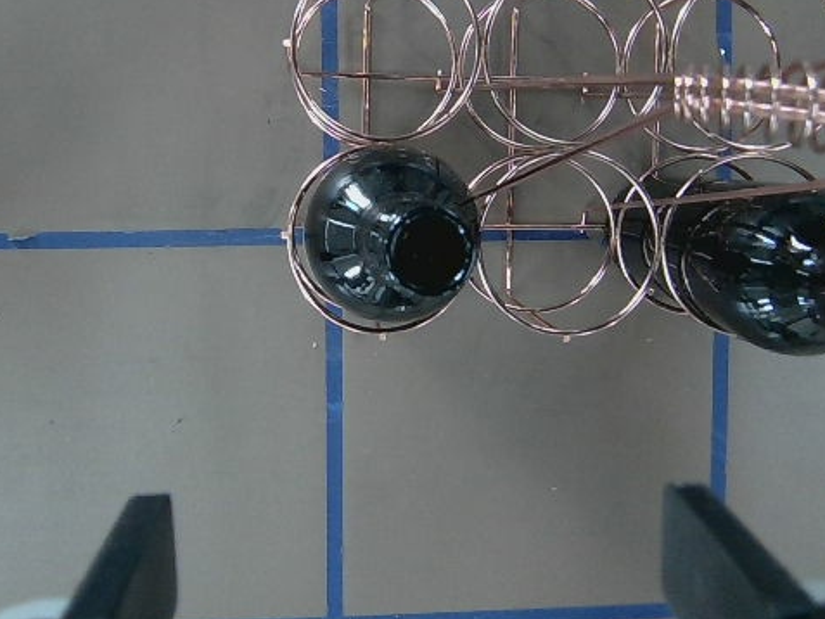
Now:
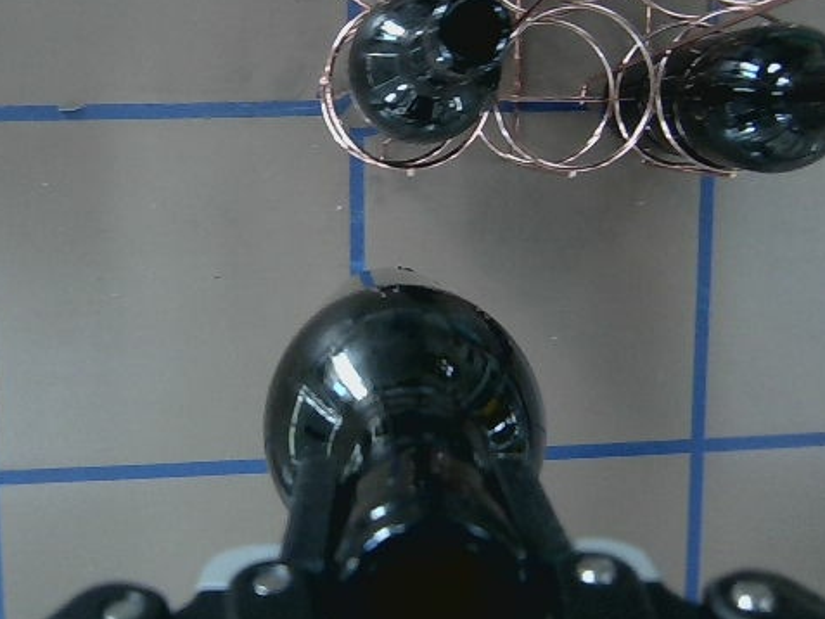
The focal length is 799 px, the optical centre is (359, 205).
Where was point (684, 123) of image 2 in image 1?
[692, 282]
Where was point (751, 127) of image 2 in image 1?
[769, 304]
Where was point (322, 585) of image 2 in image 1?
on the gripper
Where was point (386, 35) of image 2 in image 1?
[349, 202]
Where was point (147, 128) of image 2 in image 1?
[105, 258]
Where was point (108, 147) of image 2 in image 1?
[61, 279]
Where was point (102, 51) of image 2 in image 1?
[57, 175]
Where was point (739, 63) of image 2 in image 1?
[756, 232]
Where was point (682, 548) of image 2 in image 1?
out of view
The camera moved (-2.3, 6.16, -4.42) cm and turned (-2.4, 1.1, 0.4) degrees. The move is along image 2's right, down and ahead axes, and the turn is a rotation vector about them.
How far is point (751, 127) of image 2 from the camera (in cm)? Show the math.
In image 1: (769, 304)
Lens distortion: small
Without the rotation = (769, 304) rotated by (2.4, -1.1, -0.4) degrees = (749, 267)
Disparity in y = 267 - 127 = 140 px
Pixels from centre = 267 - 205 = 62 px
Depth = (focal length * move down - pixels from centre * move ahead) / disparity = (799 * 6.16 - 62 * (-4.42)) / 140 = (4921.84 - (-274.04)) / 140 = 5195.88 / 140 = 37.1 cm
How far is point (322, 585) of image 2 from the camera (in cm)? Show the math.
In image 1: it moves with the camera, so can't triangulate
Depth ~ 11.5 cm
